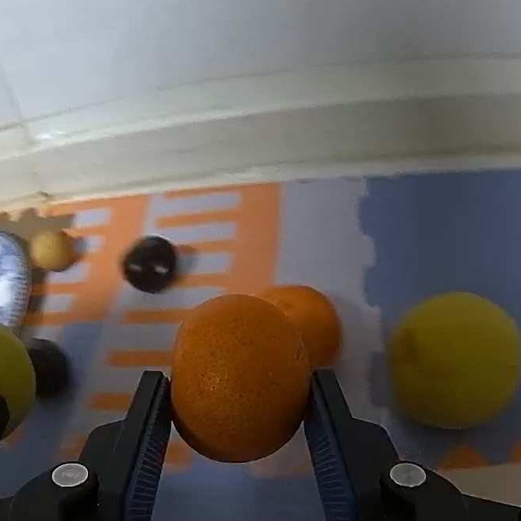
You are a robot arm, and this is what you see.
With the camera turning leftward, would whatever is at the centre of the current view leave the shot later or earlier than the small tan fruit near (52, 247)?
Options: earlier | later
earlier
Pulled directly away from the camera, would the small tan fruit near (52, 247) lead the way ahead of the round orange near (239, 376)?
Options: yes | no
yes
Which side should I shove the small tan fruit near (52, 247) from, right or left, so it slides out of the frame across the more distant side edge?
Options: right | left
left
Leaving out the nearer of the round orange near (239, 376) and the dark fruit near (49, 364) to the camera, is the dark fruit near (49, 364) the one left?
Options: no | yes
yes
If a waterline drawn on the image rose steadily from its bottom edge, which of the dark fruit near (49, 364) or the small tan fruit near (52, 247) would it reach first?
Options: the small tan fruit | the dark fruit
the dark fruit
If the photo were a map with north at the top, would the small tan fruit near (52, 247) be south of the round orange near (239, 376)?
Options: no | yes
no
